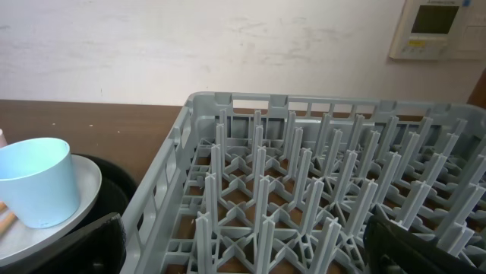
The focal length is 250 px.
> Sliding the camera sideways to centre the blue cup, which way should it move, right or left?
left
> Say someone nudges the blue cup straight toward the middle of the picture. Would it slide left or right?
right
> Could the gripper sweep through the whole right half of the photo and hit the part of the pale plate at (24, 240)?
no
